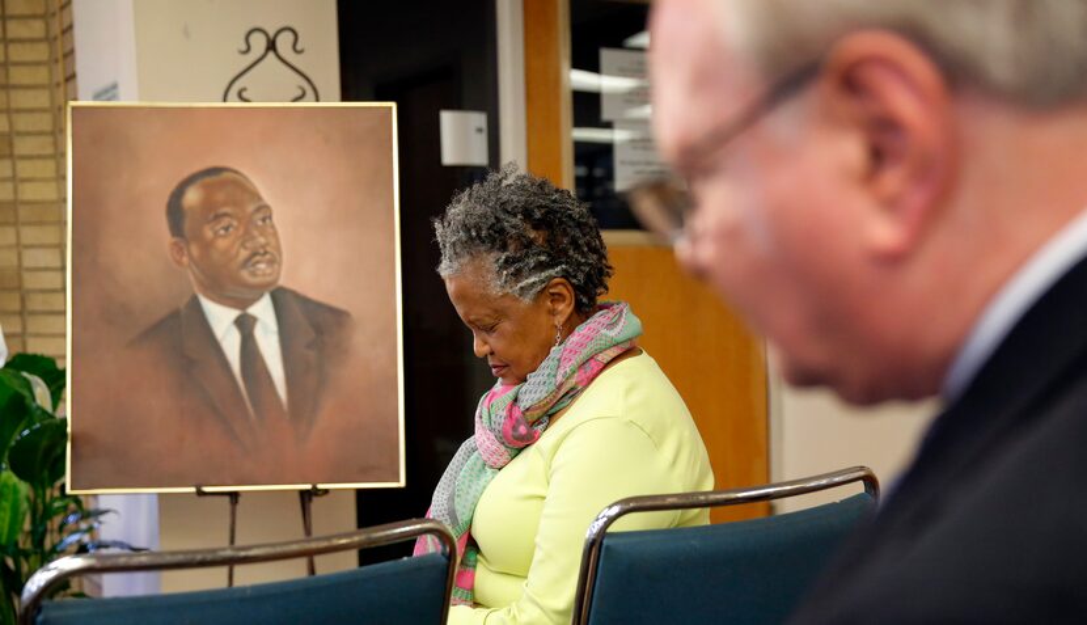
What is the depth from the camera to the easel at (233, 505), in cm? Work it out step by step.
Edge pixels: (195, 491), (329, 491)
Physical size parallel to the image plane ≈ 34.9 cm
Size in the image = 329 - 195 = 134 px
Focal length ≈ 1190 px
Distance from the camera = focal length × physical size / size in the image = 1190 × 34.9 / 134 = 309.9 cm
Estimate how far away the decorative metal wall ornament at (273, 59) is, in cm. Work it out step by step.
Edge pixels: (221, 97), (321, 97)
Physical size parallel to the image plane ≈ 28.3 cm
Size in the image = 321 - 221 = 100 px
Distance from the camera = focal length × physical size / size in the image = 1190 × 28.3 / 100 = 336.8 cm
